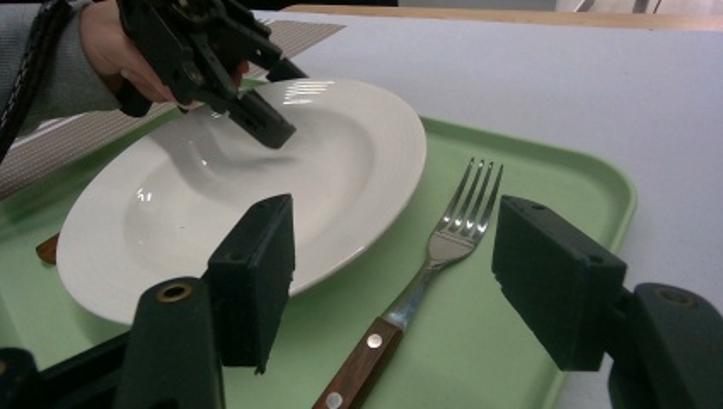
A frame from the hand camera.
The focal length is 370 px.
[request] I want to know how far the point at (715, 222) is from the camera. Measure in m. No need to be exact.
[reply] 0.18m.
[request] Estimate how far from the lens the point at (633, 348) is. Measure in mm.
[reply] 63mm.
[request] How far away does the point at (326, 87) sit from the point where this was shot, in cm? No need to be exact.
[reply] 27cm.
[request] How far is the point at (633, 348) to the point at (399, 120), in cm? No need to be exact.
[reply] 18cm.
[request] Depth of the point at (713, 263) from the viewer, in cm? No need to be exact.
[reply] 17cm.
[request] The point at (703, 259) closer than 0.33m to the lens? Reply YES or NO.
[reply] YES.
